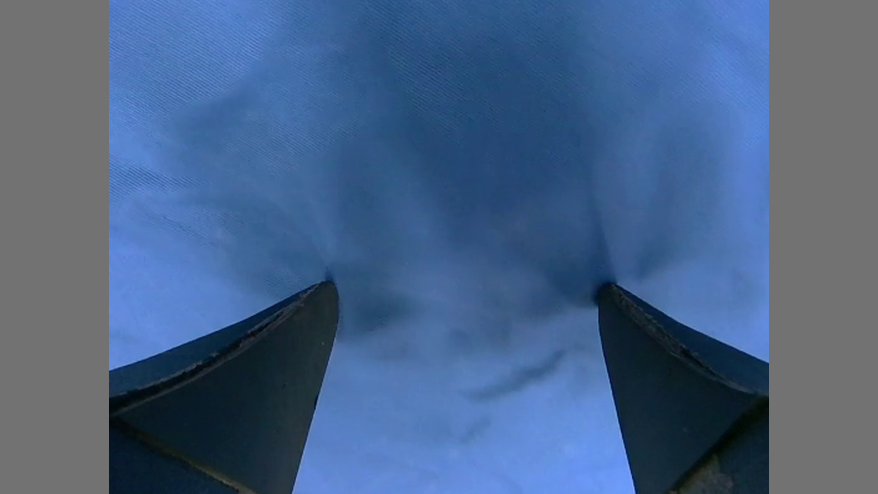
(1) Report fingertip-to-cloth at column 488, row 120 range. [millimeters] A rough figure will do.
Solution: 53
